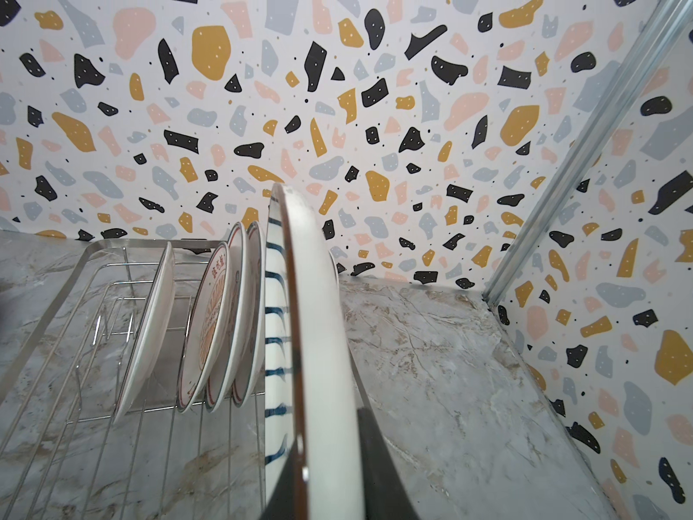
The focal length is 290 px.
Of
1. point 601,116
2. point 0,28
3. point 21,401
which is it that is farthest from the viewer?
point 601,116

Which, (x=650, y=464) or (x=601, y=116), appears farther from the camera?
(x=601, y=116)

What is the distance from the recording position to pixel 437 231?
613 millimetres

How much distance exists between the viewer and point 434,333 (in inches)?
21.57

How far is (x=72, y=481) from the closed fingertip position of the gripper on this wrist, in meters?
0.363

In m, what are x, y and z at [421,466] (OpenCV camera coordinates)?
(0.093, 0.241, 0.366)

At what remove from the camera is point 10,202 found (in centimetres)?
49.8

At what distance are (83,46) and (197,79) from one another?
0.150m

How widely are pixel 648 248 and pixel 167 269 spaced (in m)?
0.642

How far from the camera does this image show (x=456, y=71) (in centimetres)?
45.4

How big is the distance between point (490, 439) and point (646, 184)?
0.425m

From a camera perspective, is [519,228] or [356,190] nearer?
[356,190]

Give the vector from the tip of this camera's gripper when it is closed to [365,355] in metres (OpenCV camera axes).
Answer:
(0.034, 0.096, 0.382)

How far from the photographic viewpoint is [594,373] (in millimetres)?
485

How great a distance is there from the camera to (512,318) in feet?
2.164

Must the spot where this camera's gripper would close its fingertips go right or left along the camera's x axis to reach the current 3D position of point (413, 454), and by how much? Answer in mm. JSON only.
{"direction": "right", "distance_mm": 89}

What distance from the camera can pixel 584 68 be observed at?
0.466 metres

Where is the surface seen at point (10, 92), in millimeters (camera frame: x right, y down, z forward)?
(-494, -231, 411)

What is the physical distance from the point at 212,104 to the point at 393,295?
0.455 metres

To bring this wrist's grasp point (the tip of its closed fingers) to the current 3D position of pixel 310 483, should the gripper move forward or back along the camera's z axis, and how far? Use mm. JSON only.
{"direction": "back", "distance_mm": 39}

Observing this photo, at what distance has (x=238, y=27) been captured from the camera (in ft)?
1.310

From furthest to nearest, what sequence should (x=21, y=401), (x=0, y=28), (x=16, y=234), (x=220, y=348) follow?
(x=16, y=234) > (x=0, y=28) > (x=21, y=401) > (x=220, y=348)

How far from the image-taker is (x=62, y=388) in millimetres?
333

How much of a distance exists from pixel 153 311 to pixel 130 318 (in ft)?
0.788

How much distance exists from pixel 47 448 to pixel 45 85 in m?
0.459

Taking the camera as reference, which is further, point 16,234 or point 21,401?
point 16,234

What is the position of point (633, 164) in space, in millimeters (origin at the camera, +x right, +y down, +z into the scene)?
(449, -140, 466)
